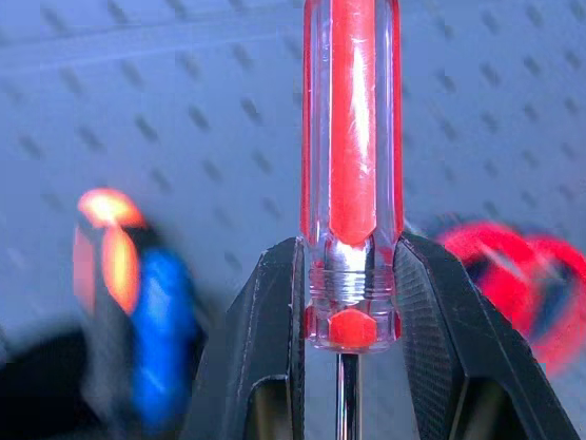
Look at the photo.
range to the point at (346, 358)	0.103 meters
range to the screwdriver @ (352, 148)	0.096 meters
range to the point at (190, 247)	0.222 meters
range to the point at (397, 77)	0.102 meters
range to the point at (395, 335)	0.098 meters
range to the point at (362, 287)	0.096 meters
